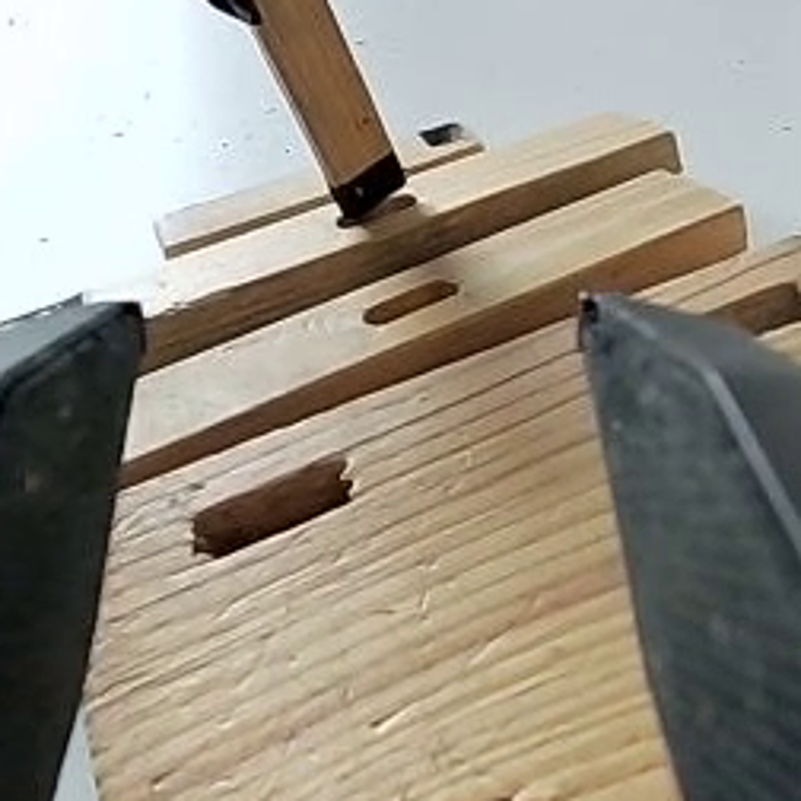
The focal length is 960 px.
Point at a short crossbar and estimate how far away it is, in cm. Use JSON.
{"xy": [303, 36], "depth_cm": 28.8}
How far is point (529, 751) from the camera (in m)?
0.166
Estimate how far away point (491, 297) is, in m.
0.265
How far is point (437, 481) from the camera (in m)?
0.216
